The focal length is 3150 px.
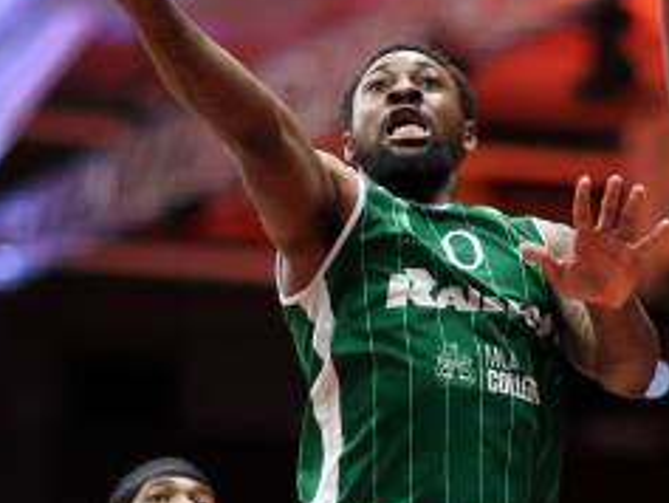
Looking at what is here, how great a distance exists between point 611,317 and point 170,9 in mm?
938

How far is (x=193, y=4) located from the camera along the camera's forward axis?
1588 cm

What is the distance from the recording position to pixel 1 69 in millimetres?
16170

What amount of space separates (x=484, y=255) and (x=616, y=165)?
12.3 metres

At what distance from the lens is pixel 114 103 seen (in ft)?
60.4

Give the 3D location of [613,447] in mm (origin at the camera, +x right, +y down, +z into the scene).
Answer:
(1671, 1174, 18782)

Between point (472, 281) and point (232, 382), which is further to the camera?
point (232, 382)

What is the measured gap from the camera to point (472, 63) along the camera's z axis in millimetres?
14733

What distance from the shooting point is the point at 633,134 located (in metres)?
16.6

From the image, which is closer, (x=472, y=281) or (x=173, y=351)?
(x=472, y=281)

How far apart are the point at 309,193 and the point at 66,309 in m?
14.4

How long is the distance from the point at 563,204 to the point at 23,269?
317cm

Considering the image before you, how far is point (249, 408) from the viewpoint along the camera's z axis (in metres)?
19.5

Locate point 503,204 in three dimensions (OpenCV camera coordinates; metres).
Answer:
(0.99, -0.27, 18.40)

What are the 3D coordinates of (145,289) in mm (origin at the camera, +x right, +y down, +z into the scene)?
(-1161, 235, 19459)

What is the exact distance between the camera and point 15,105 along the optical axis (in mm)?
16077

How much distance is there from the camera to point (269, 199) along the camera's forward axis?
5.00 metres

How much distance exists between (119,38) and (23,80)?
1066 millimetres

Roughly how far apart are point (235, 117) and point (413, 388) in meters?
0.54

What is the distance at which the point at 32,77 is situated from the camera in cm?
1585
